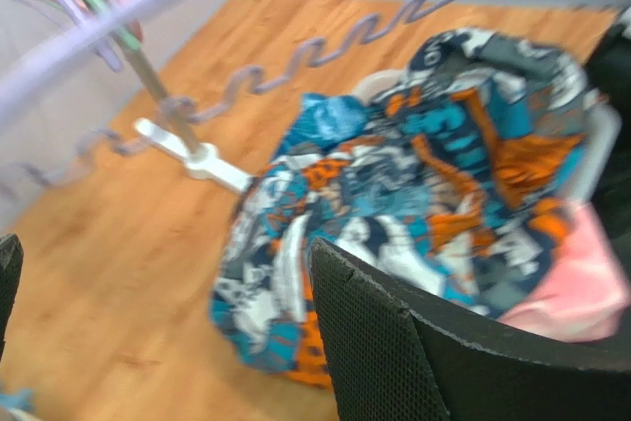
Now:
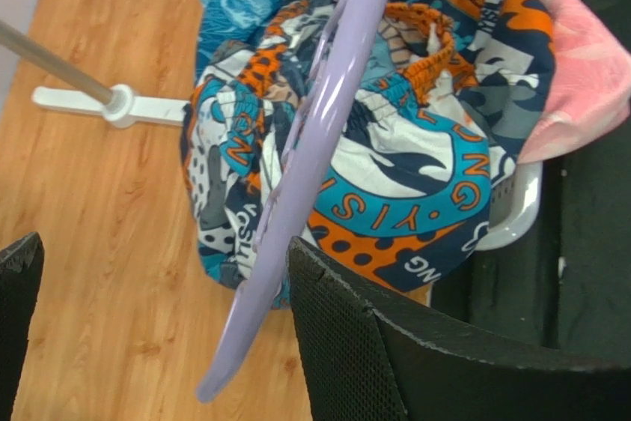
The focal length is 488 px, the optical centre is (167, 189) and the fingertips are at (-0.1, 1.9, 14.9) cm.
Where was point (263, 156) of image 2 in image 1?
[290, 228]
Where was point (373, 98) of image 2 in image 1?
[396, 226]
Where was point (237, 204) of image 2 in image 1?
[256, 261]
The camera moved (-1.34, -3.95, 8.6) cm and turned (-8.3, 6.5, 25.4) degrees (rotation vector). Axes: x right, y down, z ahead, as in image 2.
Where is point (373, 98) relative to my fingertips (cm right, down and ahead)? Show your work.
Match in image 1: (396, 226)
Lens distortion: small
Without the rotation = (396, 226) rotated by (8.3, -6.5, -25.4) degrees = (315, 70)
Shift in x = 315 − 373 = -58 px
Pixels from centre = 315 − 167 = 148 px
Depth = (focal length × move right − pixels from centre × move ahead) / shift = (488 × (-1.34) − 148 × 8.6) / (-58) = (-653.92 − 1272.8) / (-58) = -1926.72 / (-58) = 33.2 cm
Right of the camera = (x − centre x) × depth / focal length = (373 − 167) × 33.2 / 488 = 14.0 cm
Down from the camera = (y − centre y) × depth / focal length = (98 − 189) × 33.2 / 488 = -6.2 cm
Offset = (right, down, depth) − fingertips = (14.0, -6.2, 33.2) − (-0.1, 1.9, 14.9) = (14.1, -8.1, 18.3) cm
Between the fingers? no
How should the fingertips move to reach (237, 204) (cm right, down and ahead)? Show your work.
Match in image 1: (256, 261)
Lens distortion: small
Without the rotation = (256, 261) rotated by (8.3, -6.5, -25.4) degrees = (207, 159)
Shift in y = 159 − 204 = -45 px
Pixels from centre = 159 − 189 = -30 px
Depth = (focal length × move down − pixels from centre × move ahead) / shift = (488 × (-3.95) − (-30) × 8.6) / (-45) = (-1927.6 − (-258)) / (-45) = -1669.6 / (-45) = 37.1 cm
Right of the camera = (x − centre x) × depth / focal length = (237 − 167) × 37.1 / 488 = 5.3 cm
Down from the camera = (y − centre y) × depth / focal length = (204 − 189) × 37.1 / 488 = 1.1 cm
Offset = (right, down, depth) − fingertips = (5.3, 1.1, 37.1) − (-0.1, 1.9, 14.9) = (5.4, -0.8, 22.2) cm
Between the fingers? no
